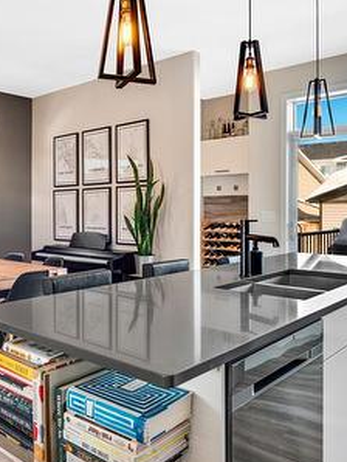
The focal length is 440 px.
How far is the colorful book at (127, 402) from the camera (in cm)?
105.1
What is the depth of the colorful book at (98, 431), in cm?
101.9
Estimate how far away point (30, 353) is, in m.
1.221
